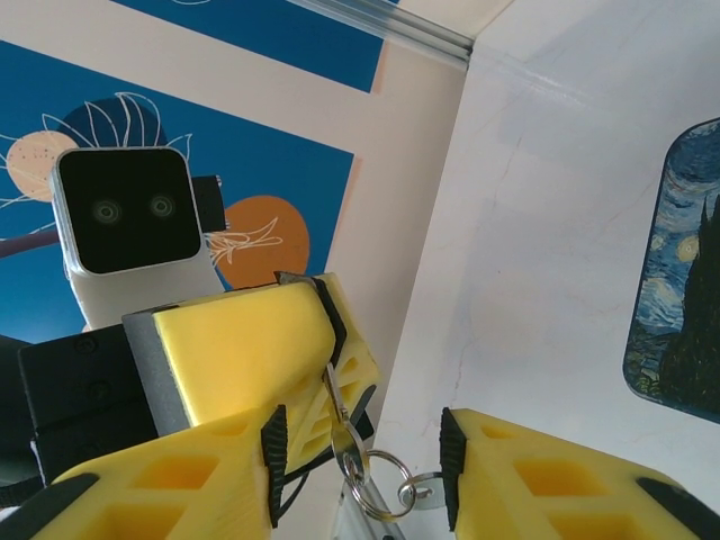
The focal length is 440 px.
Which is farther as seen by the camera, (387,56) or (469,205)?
(387,56)

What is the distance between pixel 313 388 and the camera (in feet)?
0.305

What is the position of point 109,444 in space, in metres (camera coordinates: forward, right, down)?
(0.128, -0.073, 0.051)

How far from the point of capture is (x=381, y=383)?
75.0 cm

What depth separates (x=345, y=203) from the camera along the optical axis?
741 millimetres

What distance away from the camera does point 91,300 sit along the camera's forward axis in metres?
0.150

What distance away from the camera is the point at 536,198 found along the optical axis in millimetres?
436

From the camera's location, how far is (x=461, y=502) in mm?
77

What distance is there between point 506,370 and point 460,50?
1.933 feet

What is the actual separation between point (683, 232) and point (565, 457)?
0.572ft

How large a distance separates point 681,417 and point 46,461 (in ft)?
0.986

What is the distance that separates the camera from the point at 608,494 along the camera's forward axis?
0.197ft

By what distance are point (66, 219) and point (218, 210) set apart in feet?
0.176

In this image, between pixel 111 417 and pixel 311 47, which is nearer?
pixel 111 417

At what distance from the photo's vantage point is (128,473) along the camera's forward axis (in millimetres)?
64

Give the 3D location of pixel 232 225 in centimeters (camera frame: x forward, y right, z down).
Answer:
(69.8, -19.8, -7.0)

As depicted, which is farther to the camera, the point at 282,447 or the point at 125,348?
the point at 125,348
